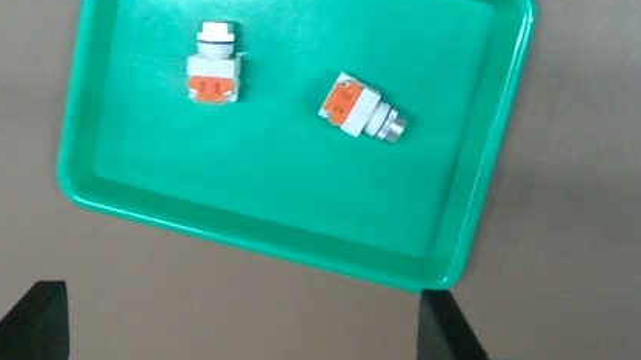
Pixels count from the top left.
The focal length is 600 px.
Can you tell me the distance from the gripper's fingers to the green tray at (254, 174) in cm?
About 33.3 centimeters
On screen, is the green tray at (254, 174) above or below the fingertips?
Above
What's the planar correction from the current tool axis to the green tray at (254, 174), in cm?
Left 1.3 centimeters, down 3.1 centimeters
